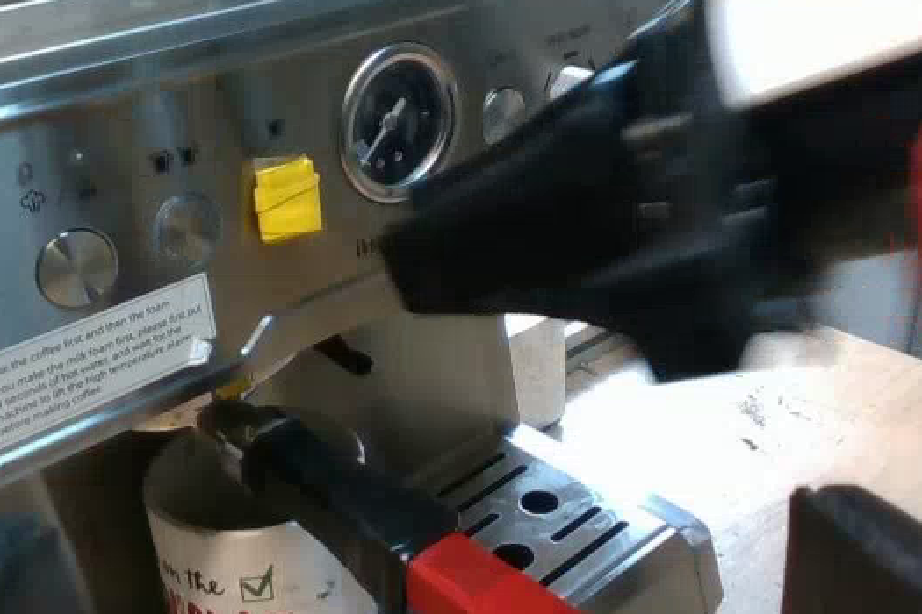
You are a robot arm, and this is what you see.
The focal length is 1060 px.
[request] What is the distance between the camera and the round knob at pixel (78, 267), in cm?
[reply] 25.0
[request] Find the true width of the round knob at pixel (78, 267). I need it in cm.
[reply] 1.9
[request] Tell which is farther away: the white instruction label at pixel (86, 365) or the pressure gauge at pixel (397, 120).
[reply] pressure gauge
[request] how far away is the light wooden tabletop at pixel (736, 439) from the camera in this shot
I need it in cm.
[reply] 63.9
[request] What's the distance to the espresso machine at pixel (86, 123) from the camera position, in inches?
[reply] 9.4
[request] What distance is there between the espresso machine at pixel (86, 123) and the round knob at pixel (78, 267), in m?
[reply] 0.034
